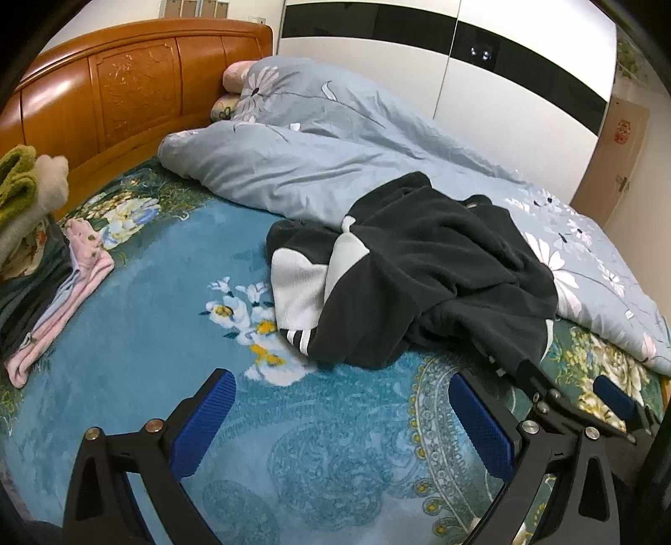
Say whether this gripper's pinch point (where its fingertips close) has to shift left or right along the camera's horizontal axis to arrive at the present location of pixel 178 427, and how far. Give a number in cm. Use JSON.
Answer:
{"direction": "left", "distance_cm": 5.1}

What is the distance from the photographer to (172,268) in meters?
0.35

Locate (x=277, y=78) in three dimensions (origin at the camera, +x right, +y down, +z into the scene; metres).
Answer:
(-0.211, -0.750, 0.653)

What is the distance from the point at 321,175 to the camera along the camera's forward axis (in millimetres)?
451

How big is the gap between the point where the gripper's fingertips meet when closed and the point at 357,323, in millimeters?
149

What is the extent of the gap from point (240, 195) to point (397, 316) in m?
0.39

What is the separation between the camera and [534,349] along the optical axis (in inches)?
10.65

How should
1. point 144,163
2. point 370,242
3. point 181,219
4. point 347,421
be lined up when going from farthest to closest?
1. point 144,163
2. point 181,219
3. point 370,242
4. point 347,421

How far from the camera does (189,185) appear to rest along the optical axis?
1.760 ft

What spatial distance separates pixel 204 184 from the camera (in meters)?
0.50

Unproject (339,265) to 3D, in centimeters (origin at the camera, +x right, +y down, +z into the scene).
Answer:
(0.1, -3.3, 30.7)

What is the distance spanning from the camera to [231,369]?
26.7cm

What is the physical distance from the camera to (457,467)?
21.2 centimetres

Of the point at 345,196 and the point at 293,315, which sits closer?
the point at 293,315

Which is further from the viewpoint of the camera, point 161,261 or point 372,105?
point 372,105

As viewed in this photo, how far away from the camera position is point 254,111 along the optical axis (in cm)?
67.2

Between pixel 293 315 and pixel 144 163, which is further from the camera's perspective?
pixel 144 163

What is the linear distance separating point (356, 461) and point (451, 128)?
1.54 meters

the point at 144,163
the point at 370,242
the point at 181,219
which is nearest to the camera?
the point at 370,242

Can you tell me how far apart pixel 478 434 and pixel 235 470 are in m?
0.23

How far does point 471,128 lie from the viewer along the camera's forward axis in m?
1.07

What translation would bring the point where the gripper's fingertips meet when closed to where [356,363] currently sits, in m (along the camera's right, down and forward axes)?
(0.021, 0.045, 0.156)

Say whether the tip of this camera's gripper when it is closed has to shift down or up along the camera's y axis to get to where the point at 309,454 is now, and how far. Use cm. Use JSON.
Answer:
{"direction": "down", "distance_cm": 12.4}

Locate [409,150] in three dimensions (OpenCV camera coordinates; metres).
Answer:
(0.226, -0.450, 0.703)

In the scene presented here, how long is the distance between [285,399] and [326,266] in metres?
0.17

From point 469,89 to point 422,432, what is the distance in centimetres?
155.0

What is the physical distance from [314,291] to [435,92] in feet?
4.64
